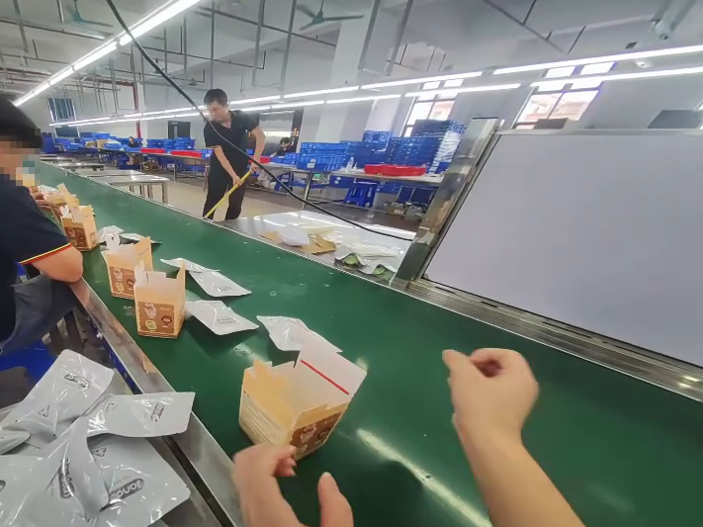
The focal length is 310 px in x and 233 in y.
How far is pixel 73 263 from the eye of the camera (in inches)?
21.19

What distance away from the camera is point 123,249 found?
0.529m

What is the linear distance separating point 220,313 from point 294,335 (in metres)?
0.153

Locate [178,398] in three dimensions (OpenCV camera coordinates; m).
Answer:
(-0.202, 0.229, 0.344)

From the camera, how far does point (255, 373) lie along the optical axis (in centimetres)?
29.6

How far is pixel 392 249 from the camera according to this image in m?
1.256

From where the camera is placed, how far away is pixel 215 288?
646 mm

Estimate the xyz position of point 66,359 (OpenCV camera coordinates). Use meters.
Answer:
(-0.375, 0.183, 0.322)

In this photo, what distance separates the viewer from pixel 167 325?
45.7cm

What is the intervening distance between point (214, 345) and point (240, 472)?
345mm

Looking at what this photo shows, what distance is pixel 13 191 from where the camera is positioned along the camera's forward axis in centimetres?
44.3

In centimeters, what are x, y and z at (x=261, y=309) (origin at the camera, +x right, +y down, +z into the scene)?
(-17.3, 12.9, 64.4)

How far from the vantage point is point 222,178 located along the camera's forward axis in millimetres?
2613

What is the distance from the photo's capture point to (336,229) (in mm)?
1364
